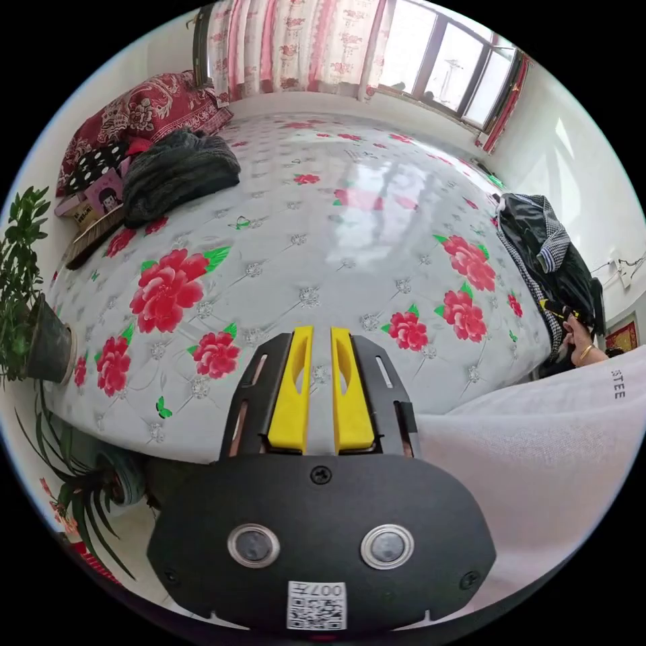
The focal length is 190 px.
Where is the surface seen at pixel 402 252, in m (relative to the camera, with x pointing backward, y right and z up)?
(-0.377, 0.168, 0.169)

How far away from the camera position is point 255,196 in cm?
40.0

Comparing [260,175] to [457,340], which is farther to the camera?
[260,175]

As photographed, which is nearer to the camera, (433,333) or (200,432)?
(200,432)

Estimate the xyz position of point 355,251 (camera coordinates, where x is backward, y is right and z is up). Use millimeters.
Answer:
(-358, 59, 157)

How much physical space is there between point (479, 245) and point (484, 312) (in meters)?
0.278

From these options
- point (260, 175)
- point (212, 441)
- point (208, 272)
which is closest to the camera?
point (212, 441)

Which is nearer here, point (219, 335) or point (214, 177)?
point (219, 335)

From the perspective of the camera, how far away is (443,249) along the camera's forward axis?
0.407 meters

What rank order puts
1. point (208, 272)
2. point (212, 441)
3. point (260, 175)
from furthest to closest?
point (260, 175), point (208, 272), point (212, 441)

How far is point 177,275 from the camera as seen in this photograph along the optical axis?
29.2 cm

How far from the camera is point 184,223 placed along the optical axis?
0.344m

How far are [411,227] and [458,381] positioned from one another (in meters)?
0.381

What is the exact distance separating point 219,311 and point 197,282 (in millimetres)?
83

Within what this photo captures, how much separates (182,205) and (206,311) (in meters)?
0.392

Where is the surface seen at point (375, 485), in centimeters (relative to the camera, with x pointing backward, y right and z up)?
(-4.3, 1.4, -4.6)

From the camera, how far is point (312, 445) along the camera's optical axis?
0.227 metres

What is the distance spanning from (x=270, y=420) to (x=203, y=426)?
0.758 feet

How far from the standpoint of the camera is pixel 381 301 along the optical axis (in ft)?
1.053

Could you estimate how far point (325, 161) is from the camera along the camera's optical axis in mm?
521

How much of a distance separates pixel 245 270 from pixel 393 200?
46.8 centimetres

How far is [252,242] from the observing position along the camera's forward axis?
337 millimetres

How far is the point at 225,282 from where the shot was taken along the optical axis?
0.977ft
